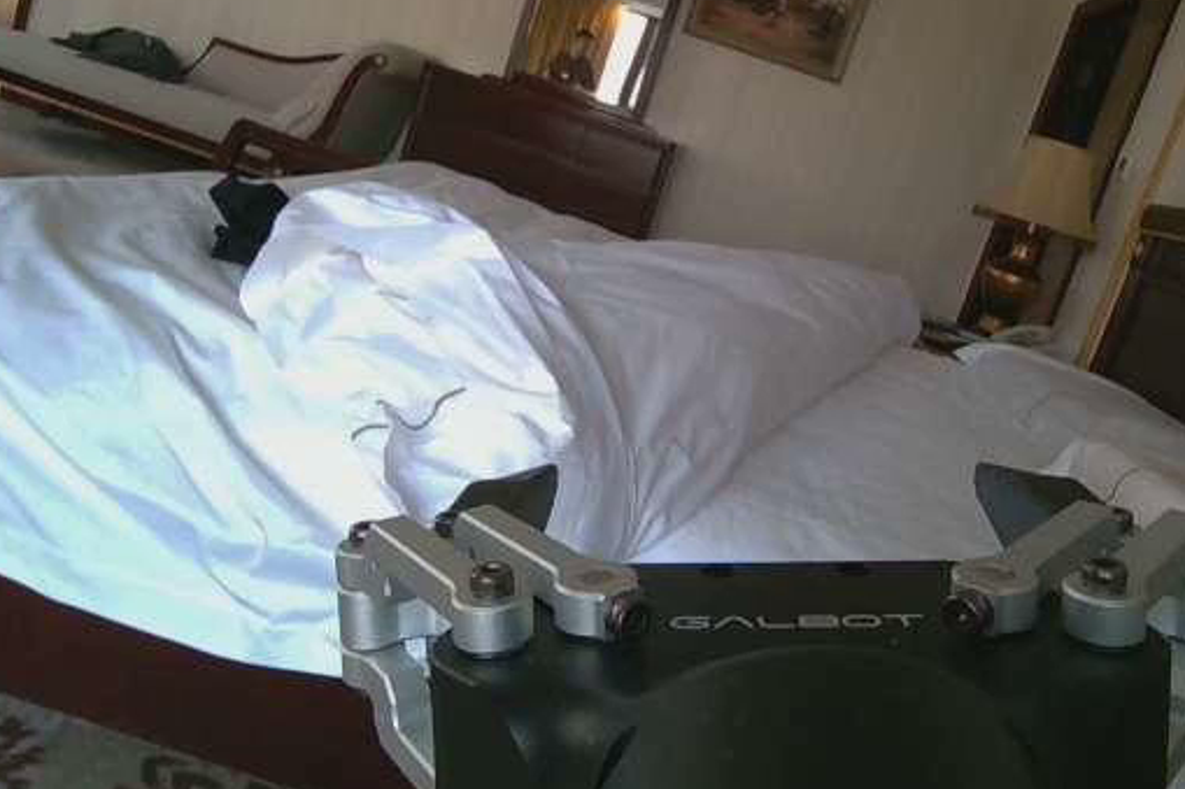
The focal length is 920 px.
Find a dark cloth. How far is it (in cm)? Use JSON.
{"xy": [252, 208], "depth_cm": 115.8}
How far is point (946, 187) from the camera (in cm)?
437.1
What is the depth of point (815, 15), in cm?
428.0
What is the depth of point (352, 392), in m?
0.88
